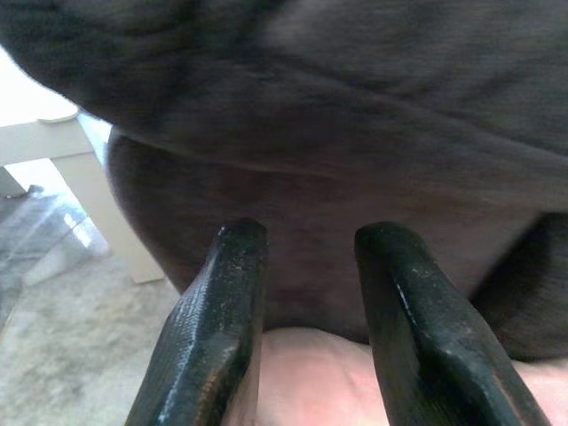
Find the depth of the point at (532, 39). I need it in cm. Just the number.
6.9

Which one is farther, camera-wise: the point at (561, 352) or the point at (452, 45)?
point at (561, 352)

How far is the point at (26, 401) beyond the point at (206, 284) as seen from the camera, in cm? Just the number.
44.2

